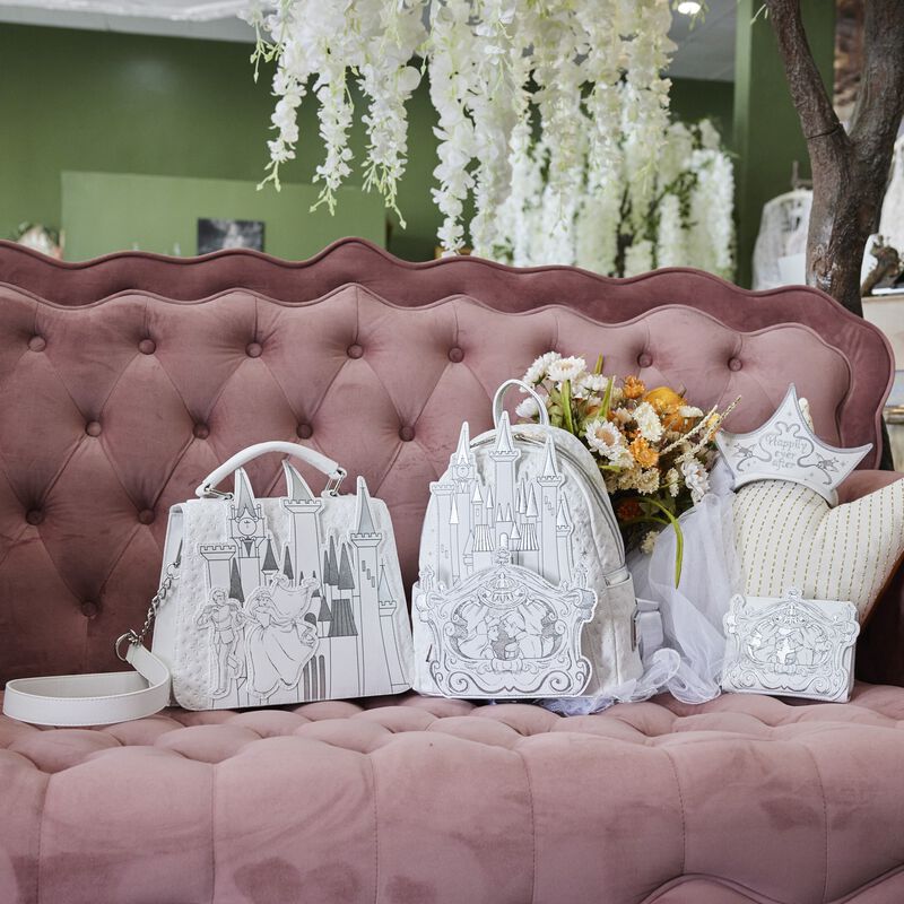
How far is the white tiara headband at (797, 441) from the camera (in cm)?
142.5
